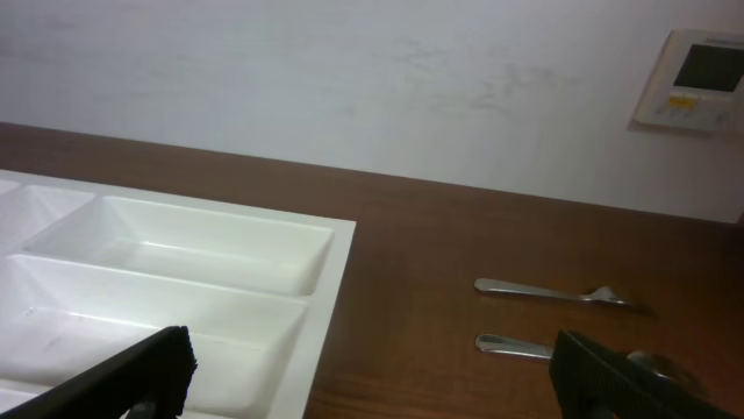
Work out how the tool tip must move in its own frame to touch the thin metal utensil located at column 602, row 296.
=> right 24.7cm, down 17.9cm and forward 25.3cm
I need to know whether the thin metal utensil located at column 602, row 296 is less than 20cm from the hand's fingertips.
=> no
